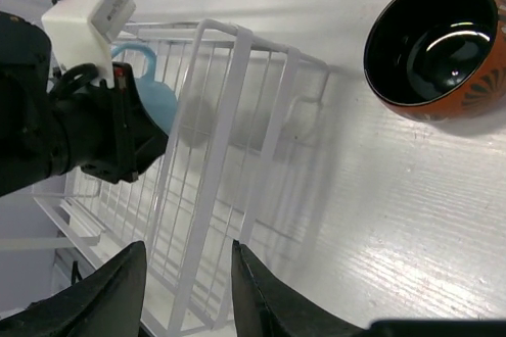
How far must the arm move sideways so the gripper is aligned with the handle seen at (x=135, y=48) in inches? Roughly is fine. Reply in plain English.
The off-center distance of the handle seen at (x=135, y=48) from the gripper centerline is 3 inches left.

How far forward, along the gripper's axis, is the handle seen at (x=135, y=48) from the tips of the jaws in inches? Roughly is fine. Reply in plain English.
The remaining forward travel before the fingers are even with the handle seen at (x=135, y=48) is 14 inches.

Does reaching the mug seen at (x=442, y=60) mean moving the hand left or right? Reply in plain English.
Measured against the claw, the mug seen at (x=442, y=60) lies right.

